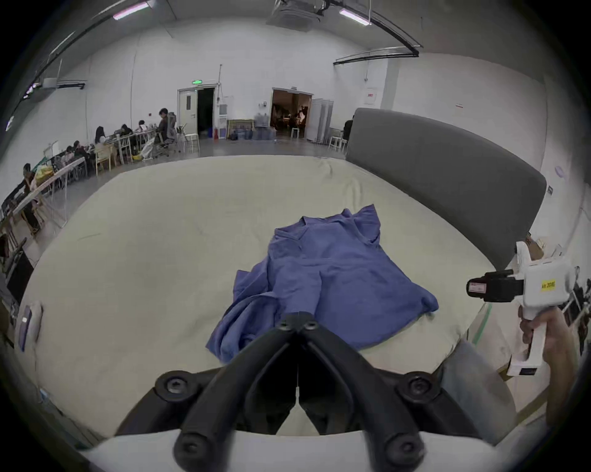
1. Is it the spot at pixel (432,269) or the spot at pixel (331,282) that's farther from the camera? Format: JSON
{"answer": "spot at pixel (432,269)"}
2. Is it the spot at pixel (320,290) or the spot at pixel (363,148) that's farther from the camera? Format: JSON
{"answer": "spot at pixel (363,148)"}
3. Is it the spot at pixel (165,125) or the spot at pixel (280,285) that's farther from the camera? Format: JSON
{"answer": "spot at pixel (165,125)"}
4. I want to know how far the spot at pixel (391,288) is from the camera. Measure in mm. Format: JSON
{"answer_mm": 326}
